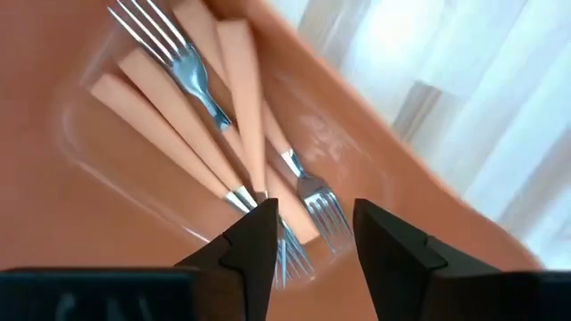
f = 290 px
> what correction lines the end effector up with the fork located at (175, 56)? horizontal and vertical
Give it in inches. Count left and up as positive.
(3.2, 2.1)
> Does the orange handle located at (110, 90) lie on the left-hand or right-hand side of the gripper?
left
